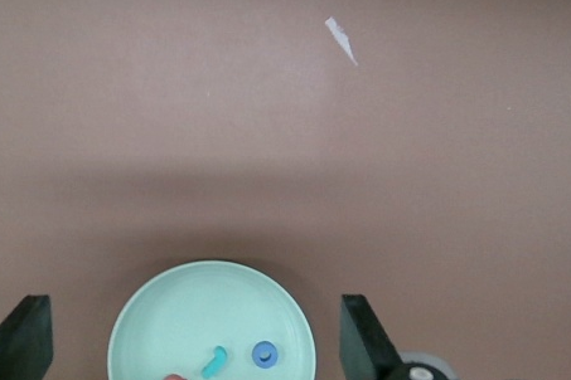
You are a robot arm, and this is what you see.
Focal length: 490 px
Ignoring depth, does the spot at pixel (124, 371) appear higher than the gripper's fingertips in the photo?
no
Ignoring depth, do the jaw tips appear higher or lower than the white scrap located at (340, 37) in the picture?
lower
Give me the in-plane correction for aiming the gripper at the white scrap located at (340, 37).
right: 0.121 m; up: 0.117 m
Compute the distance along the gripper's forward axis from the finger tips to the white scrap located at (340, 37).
0.331 m
